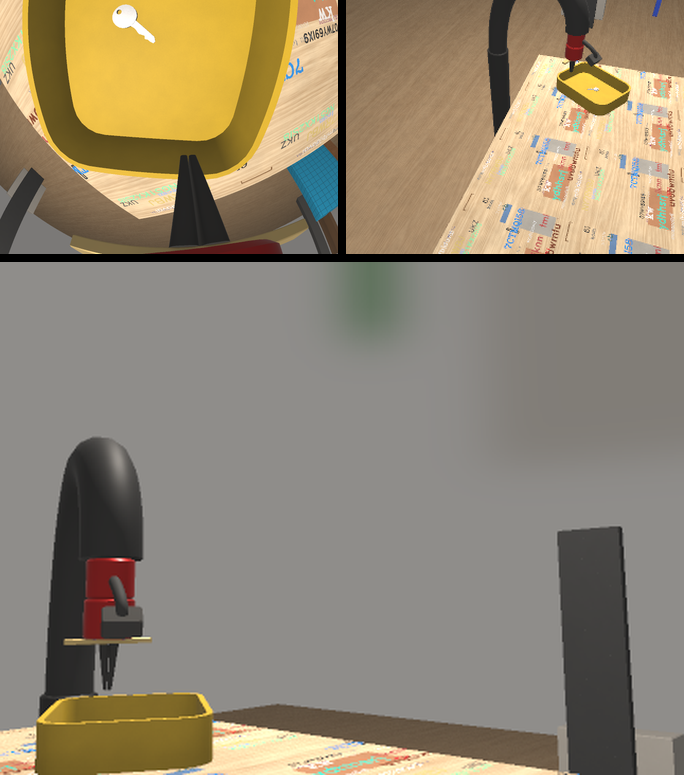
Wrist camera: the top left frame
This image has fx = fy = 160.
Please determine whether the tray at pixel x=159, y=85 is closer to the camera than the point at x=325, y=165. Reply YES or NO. YES
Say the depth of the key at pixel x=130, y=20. Looking through the camera, the key at pixel x=130, y=20 is about 95 mm away.
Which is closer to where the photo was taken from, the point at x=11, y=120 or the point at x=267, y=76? In the comparison between the point at x=11, y=120 and the point at x=267, y=76, the closer to the camera is the point at x=267, y=76.
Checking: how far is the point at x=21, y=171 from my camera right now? As far as I can tell, the point at x=21, y=171 is 1332 mm from the camera.
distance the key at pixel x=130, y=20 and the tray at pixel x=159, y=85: The Euclidean distance from the key at pixel x=130, y=20 to the tray at pixel x=159, y=85 measures 58 mm.
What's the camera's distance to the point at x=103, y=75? In this image, the depth of the point at x=103, y=75 is roughly 121 mm.
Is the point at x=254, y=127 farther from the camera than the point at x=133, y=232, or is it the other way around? Measured from the camera, the farther of the point at x=254, y=127 and the point at x=133, y=232 is the point at x=133, y=232.
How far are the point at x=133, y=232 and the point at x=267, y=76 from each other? As the crow flies, the point at x=133, y=232 to the point at x=267, y=76 is 2837 mm.
